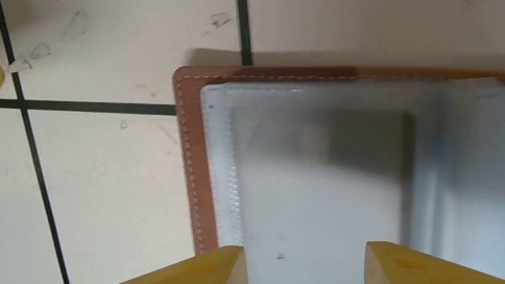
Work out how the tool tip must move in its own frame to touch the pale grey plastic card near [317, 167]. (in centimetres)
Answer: 0.4 cm to the right, then 0.3 cm up, then 3.6 cm forward
